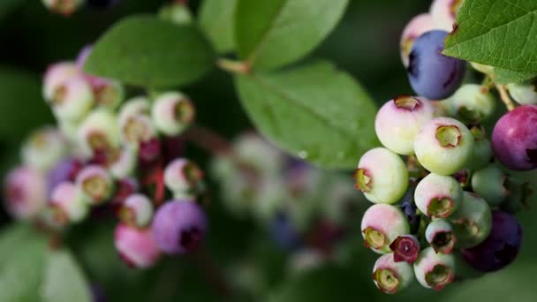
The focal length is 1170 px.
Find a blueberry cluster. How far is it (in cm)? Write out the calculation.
Pixel: (285, 195)
Endpoints: (216, 156), (345, 229)
Span in pixels = √((345 - 216)² + (229 - 156)²) = 148 px
True span ≈ 4.2 cm
Depth = focal length · true span / span in pixels = 1170 · 4.2 / 148 = 33.2 cm
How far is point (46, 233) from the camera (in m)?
0.303
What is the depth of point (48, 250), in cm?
29.7
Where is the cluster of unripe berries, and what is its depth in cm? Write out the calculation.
Pixel: (112, 166)
Endpoints: (43, 94), (204, 235)
Span in pixels = √((204 - 43)² + (235 - 94)²) = 214 px
True span ≈ 4.7 cm
Depth = focal length · true span / span in pixels = 1170 · 4.7 / 214 = 25.7 cm
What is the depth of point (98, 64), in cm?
24.5
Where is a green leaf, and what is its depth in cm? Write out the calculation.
Pixel: (312, 113)
Endpoints: (236, 81), (377, 143)
Span in pixels = √((377 - 236)² + (143 - 81)²) = 154 px
True span ≈ 3.3 cm
Depth = focal length · true span / span in pixels = 1170 · 3.3 / 154 = 25.1 cm
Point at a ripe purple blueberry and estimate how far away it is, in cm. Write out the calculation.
Pixel: (434, 67)
Endpoints: (425, 33), (442, 98)
Span in pixels = √((442 - 425)² + (98 - 33)²) = 67 px
True span ≈ 1.3 cm
Depth = focal length · true span / span in pixels = 1170 · 1.3 / 67 = 22.7 cm
